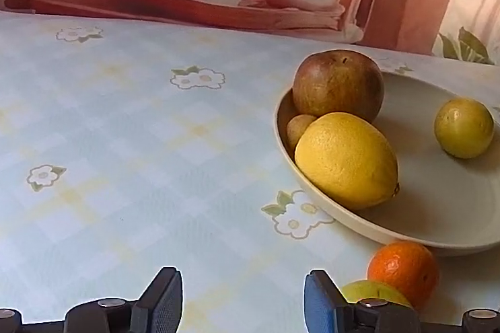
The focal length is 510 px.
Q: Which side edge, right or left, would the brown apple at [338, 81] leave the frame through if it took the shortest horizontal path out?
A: Right
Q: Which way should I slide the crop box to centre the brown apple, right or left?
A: Right
